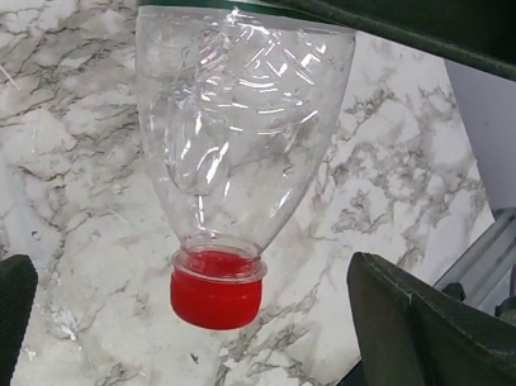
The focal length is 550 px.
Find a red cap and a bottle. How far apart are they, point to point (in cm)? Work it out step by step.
Red cap: pixel (217, 285), depth: about 17.4 cm
Bottle: pixel (244, 66), depth: about 15.2 cm
Difference across the image: about 6.5 cm
Depth difference = 17.4 - 15.2 = 2.2 cm
Straight-line distance = sqrt(difference across the image^2 + depth difference^2) = sqrt(6.5^2 + 2.2^2) = 6.9 cm
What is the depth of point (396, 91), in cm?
60.1
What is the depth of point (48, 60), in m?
0.33
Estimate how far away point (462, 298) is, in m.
0.61
